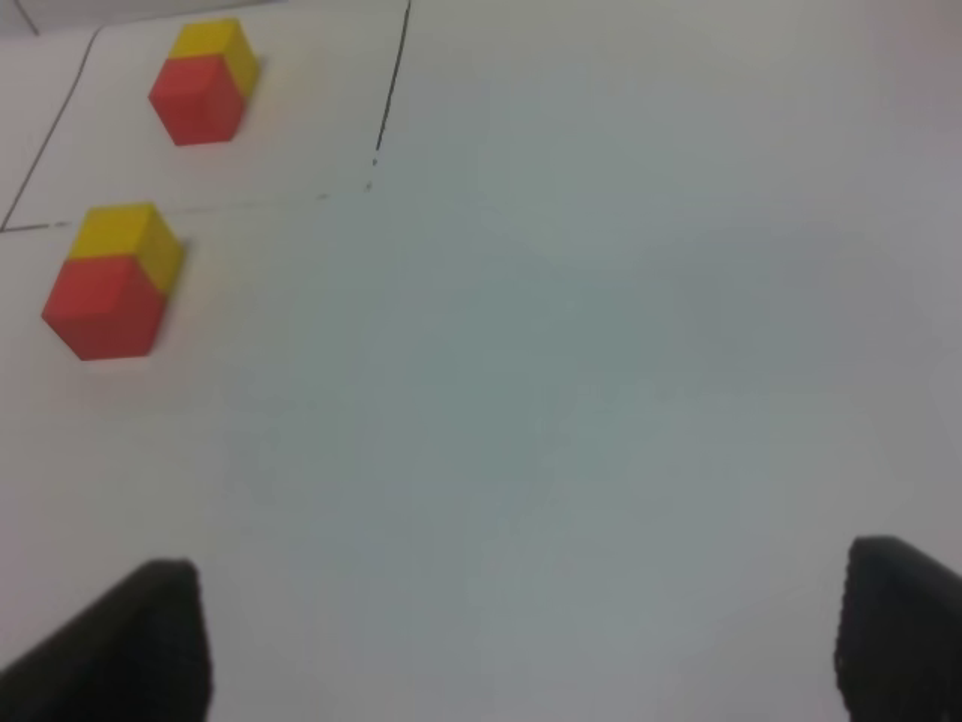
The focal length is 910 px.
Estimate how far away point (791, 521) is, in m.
0.372
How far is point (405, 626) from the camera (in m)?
0.373
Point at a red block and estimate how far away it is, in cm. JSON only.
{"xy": [105, 307], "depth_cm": 47.0}
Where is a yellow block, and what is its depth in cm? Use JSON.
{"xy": [131, 229], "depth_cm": 49.6}
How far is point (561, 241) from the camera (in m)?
0.493
